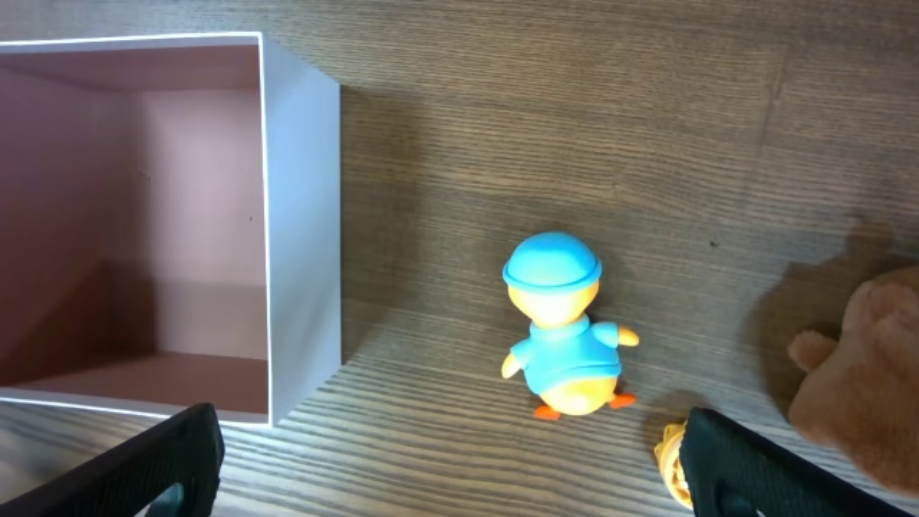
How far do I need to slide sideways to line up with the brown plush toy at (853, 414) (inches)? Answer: Right: 7.6 inches.
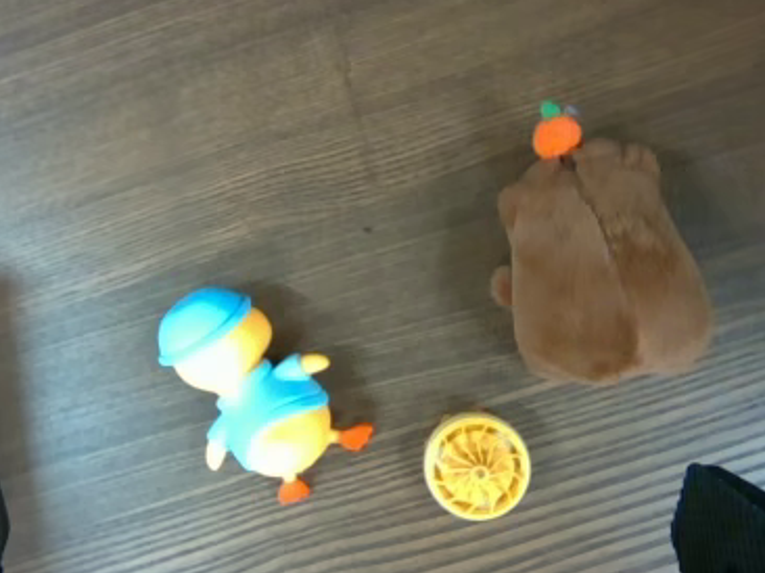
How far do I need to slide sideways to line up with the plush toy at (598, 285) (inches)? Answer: Right: 4.0 inches.
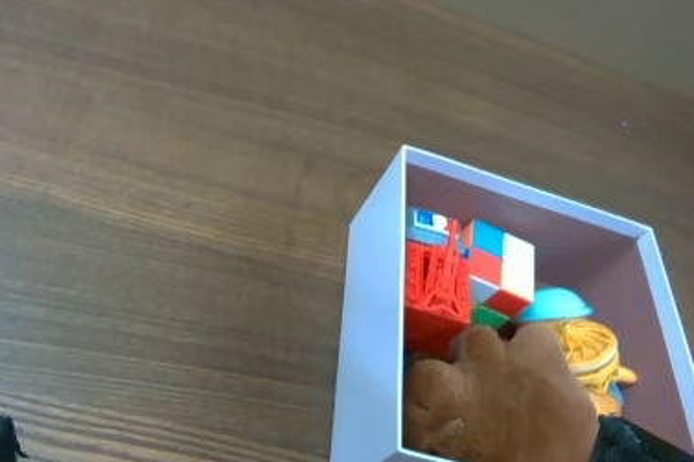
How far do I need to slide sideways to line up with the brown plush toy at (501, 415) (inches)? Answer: Right: 4.0 inches.
